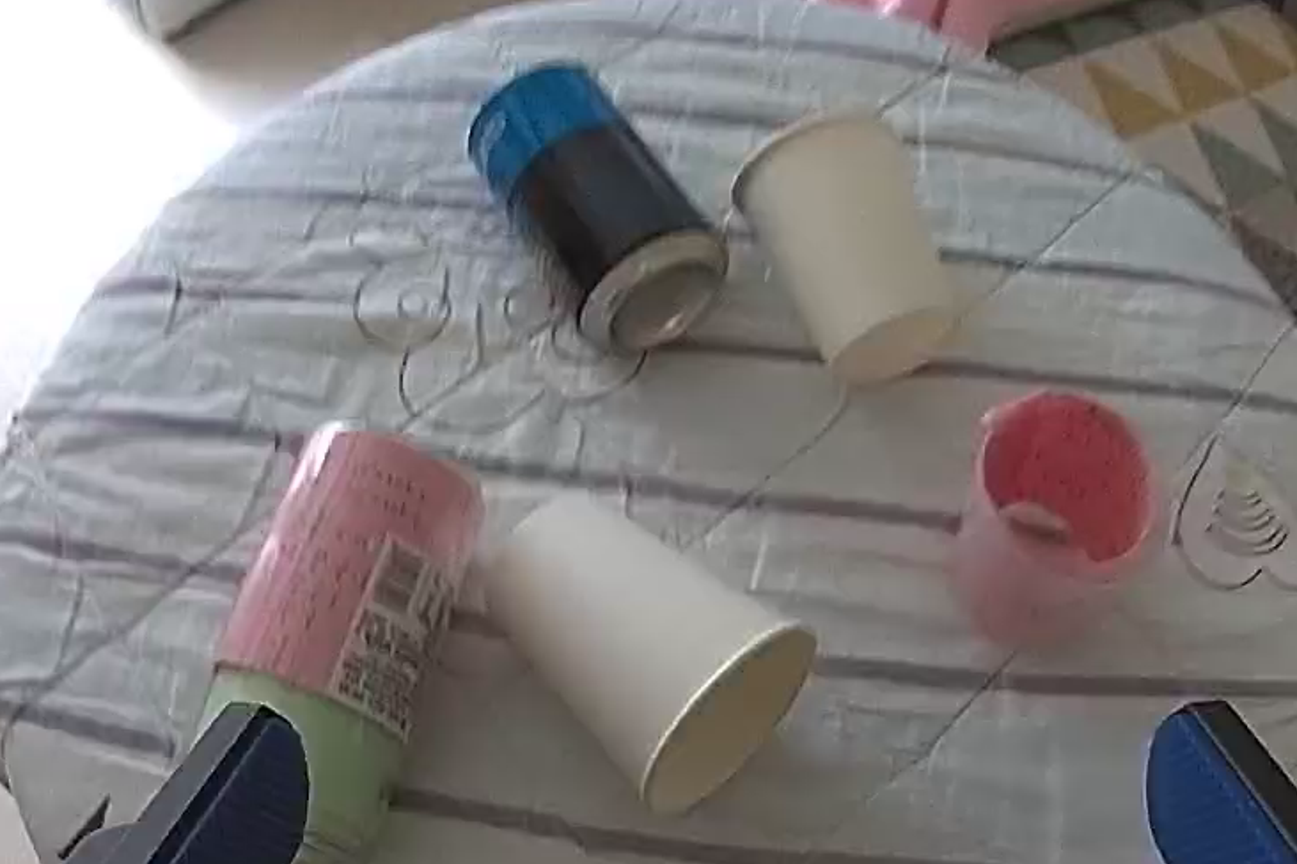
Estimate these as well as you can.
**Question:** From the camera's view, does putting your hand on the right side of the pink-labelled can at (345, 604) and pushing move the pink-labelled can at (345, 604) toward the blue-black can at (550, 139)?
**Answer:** No.

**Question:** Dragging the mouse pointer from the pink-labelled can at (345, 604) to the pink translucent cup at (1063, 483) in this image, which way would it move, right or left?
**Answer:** Right.

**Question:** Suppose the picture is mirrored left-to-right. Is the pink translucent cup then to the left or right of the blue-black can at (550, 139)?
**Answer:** Left.

